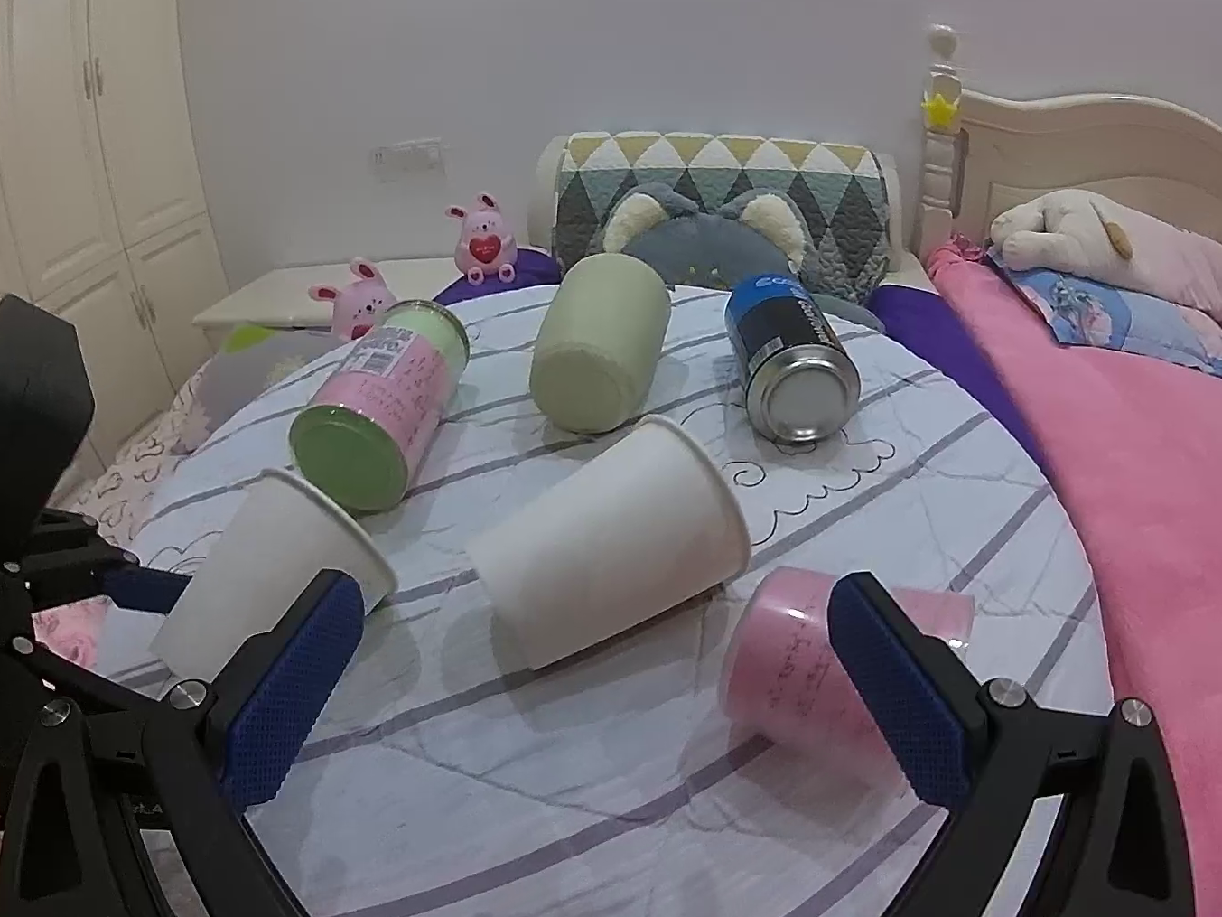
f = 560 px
(1) Under the rule 'ignore the white paper cup seen at column 645, row 527 unless it is the nearer of it and the pale green roll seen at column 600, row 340 to the lens', is the white paper cup seen at column 645, row 527 ignored?
Solution: No
(2) Would the white paper cup seen at column 645, row 527 need a longer hook than the pale green roll to pull it in to the camera?
Solution: No
(3) Suppose an object were set at the exact midpoint of the pink cup seen at column 785, row 686 and the pale green roll. Would it show up right of the pink cup seen at column 785, row 686 in the image?
Solution: No
(4) If I want to set a napkin beside the pale green roll on the side facing the pink cup seen at column 785, row 686, which side of the pale green roll is that in the image, right or left?
Solution: Right
(5) Suppose the image is rotated 180 degrees. Which of the pale green roll or the white paper cup seen at column 645, row 527 would end up nearer the bottom edge?
Solution: The pale green roll
